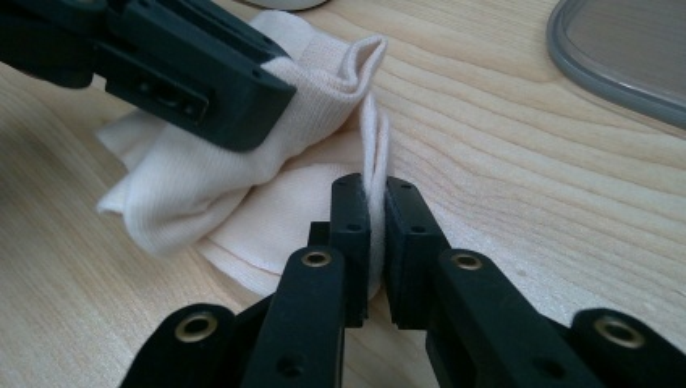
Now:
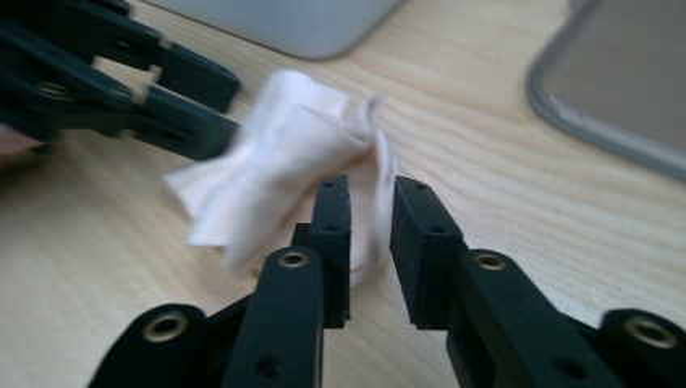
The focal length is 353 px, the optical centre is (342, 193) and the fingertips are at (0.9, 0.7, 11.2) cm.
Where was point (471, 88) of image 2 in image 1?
[480, 41]
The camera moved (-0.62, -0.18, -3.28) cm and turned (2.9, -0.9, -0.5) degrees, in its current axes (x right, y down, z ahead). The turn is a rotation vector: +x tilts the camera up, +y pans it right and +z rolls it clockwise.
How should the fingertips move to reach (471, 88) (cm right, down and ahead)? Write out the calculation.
Same point in image 1: (480, 41)
Lens distortion: small
Without the rotation = (480, 41) rotated by (-2.9, 0.9, 0.5) degrees = (485, 62)
Disparity in y = 62 - 88 = -26 px
Pixels from centre = 62 - 193 = -131 px
Depth = (focal length × move down - pixels from centre × move ahead) / disparity = (353 × (-0.18) - (-131) × (-3.28)) / (-26) = (-63.54 - 429.68) / (-26) = -493.22 / (-26) = 19.0 cm
Right of the camera = (x - centre x) × depth / focal length = (471 - 342) × 19.0 / 353 = 6.9 cm
Down from the camera = (y - centre y) × depth / focal length = (88 - 193) × 19.0 / 353 = -5.7 cm
Offset = (right, down, depth) - fingertips = (6.9, -5.7, 19.0) - (0.9, 0.7, 11.2) = (6.0, -6.4, 7.8) cm
Between the fingers? no
